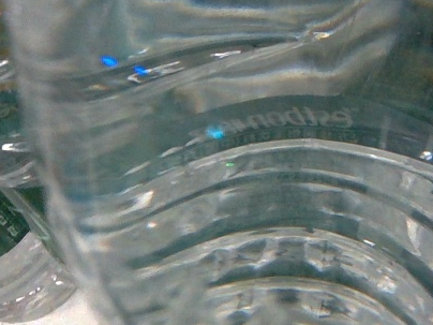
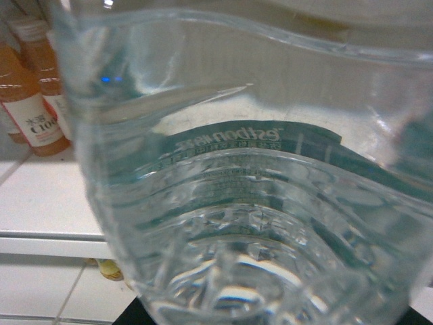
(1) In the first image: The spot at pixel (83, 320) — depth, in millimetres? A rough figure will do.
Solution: ~228mm.
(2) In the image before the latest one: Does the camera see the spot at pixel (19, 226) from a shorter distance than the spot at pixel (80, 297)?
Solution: Yes.
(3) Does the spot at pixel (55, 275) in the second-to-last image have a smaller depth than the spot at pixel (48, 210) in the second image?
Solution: Yes.
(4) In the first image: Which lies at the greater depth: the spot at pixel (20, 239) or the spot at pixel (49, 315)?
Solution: The spot at pixel (49, 315).
